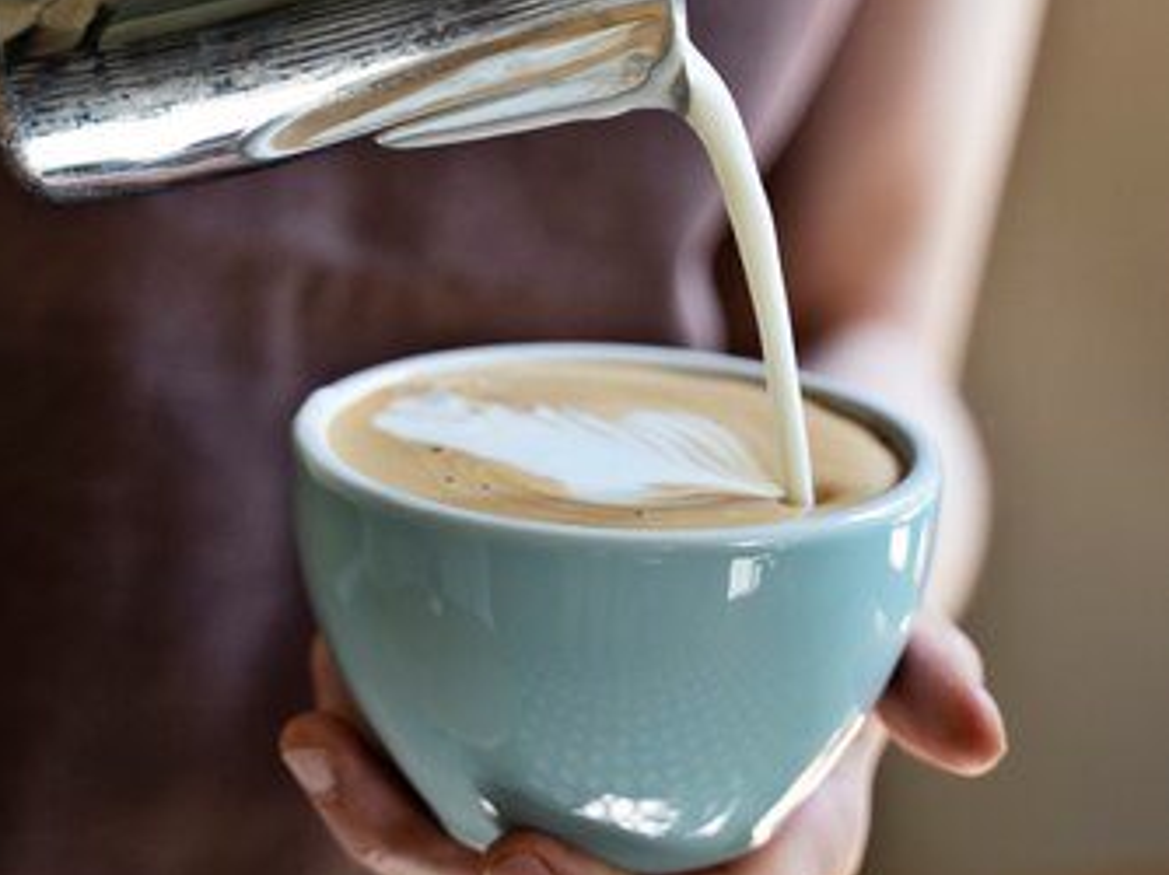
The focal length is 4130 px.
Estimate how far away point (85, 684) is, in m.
0.772
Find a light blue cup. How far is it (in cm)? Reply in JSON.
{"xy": [610, 638], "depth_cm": 62.4}
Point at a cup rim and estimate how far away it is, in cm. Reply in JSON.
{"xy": [628, 537], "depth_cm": 61.8}
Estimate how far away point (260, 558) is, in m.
0.782
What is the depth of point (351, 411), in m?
0.687
